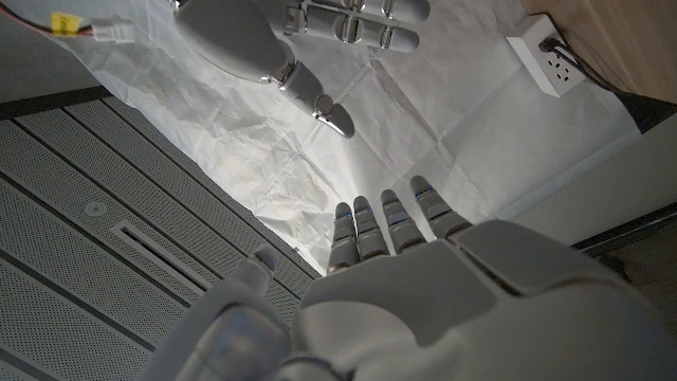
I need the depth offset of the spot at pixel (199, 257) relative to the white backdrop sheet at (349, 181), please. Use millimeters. ~662 millimetres.
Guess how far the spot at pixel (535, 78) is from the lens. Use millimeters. ~481 millimetres.
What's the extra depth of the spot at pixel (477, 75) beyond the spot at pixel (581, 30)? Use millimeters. ~144 millimetres.
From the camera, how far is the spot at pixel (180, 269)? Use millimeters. ~1194 millimetres.
